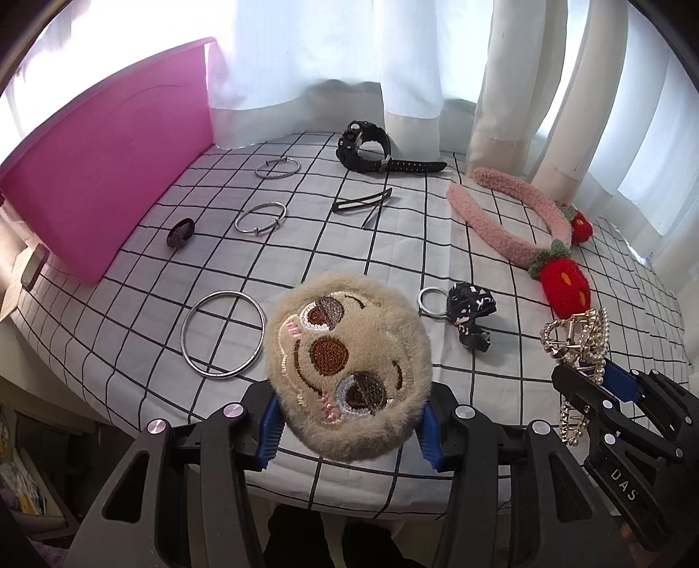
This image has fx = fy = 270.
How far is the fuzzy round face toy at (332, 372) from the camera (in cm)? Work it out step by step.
Physical size ≈ 5.7 cm
Opposite edges: (278, 395), (426, 333)
Size in pixels = √((426 − 278)² + (395 − 333)²) = 160 px
Distance = focal length × physical size / size in pixels = 270 × 5.7 / 160 = 9.6 cm
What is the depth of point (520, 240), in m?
0.217
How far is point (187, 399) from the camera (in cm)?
15.6
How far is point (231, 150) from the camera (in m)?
0.330
